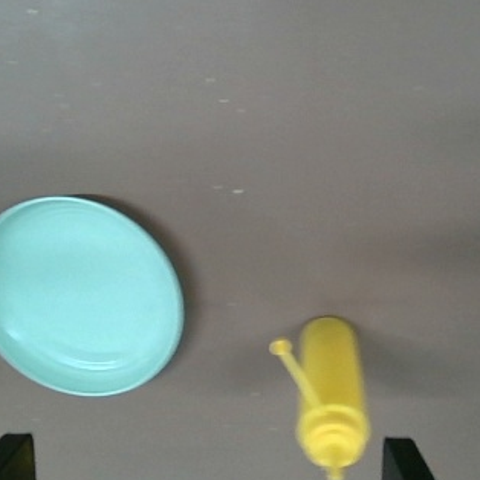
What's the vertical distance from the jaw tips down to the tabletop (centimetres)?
35.4 centimeters
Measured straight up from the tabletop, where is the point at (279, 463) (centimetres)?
0.0 centimeters
